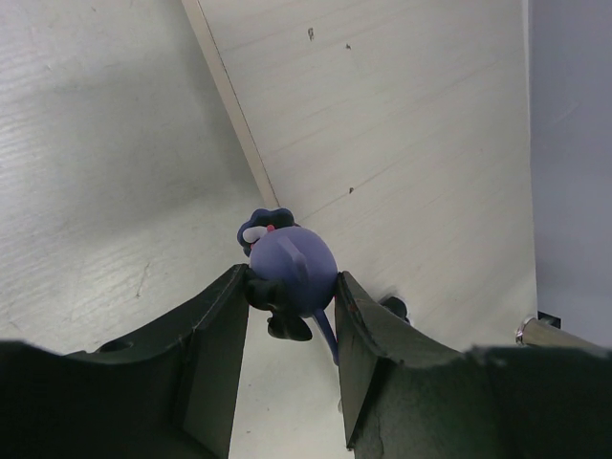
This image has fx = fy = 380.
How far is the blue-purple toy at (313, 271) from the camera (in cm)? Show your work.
Actual size ≈ 2.3 cm
Opposite edges: (287, 295), (332, 255)
Size in pixels = sqrt((332 - 287)^2 + (295 - 255)^2) = 60 px
Depth = focal length * actual size / size in pixels = 380 * 2.3 / 60 = 14.6 cm
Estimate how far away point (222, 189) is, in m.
0.224
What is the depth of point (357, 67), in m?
0.177
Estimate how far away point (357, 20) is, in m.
0.171
